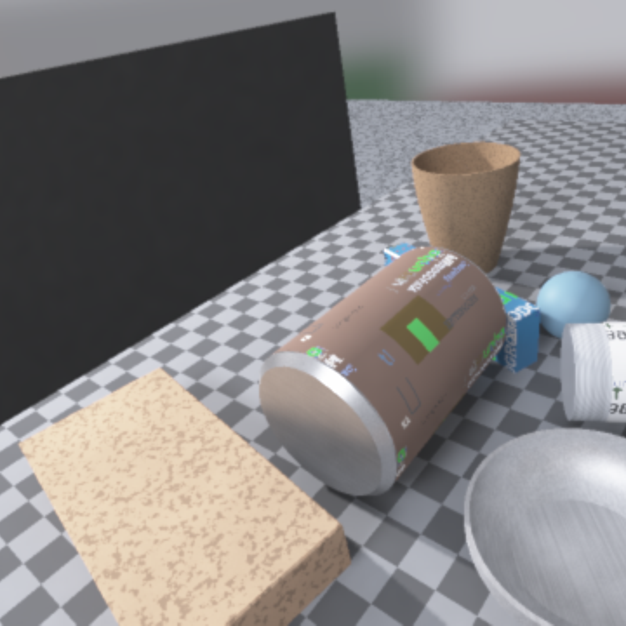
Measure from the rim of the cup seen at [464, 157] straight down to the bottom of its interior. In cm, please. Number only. 7
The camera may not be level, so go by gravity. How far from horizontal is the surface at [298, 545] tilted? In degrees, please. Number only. 1
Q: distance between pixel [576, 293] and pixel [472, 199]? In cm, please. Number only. 10
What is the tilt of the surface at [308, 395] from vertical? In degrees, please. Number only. 0
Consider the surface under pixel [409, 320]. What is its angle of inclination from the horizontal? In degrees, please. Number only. 29
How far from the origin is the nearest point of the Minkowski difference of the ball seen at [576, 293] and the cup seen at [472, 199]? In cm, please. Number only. 6
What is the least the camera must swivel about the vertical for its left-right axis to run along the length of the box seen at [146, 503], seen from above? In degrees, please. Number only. 51
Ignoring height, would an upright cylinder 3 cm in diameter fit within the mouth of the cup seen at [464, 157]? Yes.
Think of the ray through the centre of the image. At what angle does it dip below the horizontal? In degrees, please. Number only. 31
